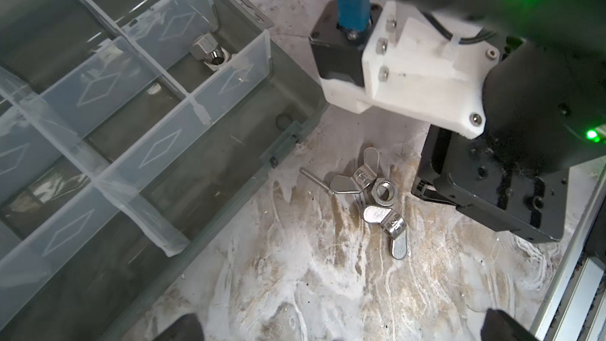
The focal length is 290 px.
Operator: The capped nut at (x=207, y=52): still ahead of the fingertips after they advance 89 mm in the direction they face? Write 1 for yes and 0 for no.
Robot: 1
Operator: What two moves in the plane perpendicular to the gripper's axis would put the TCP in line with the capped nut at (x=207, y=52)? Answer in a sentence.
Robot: Move the gripper 121 mm to the left and 58 mm up.
